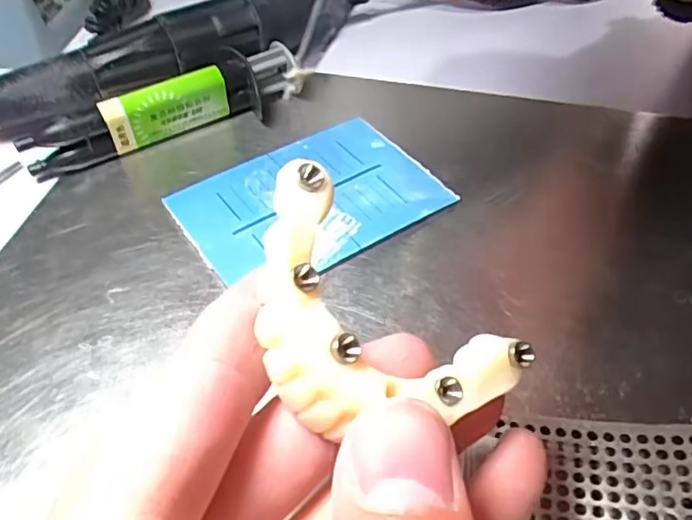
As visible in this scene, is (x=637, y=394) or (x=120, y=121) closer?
(x=637, y=394)

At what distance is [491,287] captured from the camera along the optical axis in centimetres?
17.7

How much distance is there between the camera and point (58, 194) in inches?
8.01

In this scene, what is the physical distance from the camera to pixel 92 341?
16.0 cm

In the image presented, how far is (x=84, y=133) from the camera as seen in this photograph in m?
0.198

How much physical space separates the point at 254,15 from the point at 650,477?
0.211 meters

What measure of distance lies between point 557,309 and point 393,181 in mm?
70

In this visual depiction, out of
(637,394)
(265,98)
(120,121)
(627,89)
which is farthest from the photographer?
(627,89)

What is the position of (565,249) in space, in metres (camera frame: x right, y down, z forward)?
(0.071, -0.003, 0.185)

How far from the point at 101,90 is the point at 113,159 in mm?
30

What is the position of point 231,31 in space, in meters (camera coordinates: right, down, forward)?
(-0.047, -0.093, 0.233)

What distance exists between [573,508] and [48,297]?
5.96 inches

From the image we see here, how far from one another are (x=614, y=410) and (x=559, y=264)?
0.164 feet

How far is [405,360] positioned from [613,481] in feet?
0.205

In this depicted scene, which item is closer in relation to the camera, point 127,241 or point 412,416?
point 412,416

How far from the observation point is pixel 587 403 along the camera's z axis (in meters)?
0.150

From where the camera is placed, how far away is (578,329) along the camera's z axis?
0.542 ft

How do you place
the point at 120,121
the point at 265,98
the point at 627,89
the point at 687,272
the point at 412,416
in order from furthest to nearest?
the point at 627,89 → the point at 265,98 → the point at 120,121 → the point at 687,272 → the point at 412,416

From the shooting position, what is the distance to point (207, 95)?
216mm

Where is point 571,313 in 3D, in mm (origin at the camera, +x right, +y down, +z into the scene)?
(66, 16, 169)

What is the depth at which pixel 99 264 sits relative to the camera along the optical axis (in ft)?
0.587

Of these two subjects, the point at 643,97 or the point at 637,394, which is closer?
the point at 637,394

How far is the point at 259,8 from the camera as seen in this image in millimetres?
239
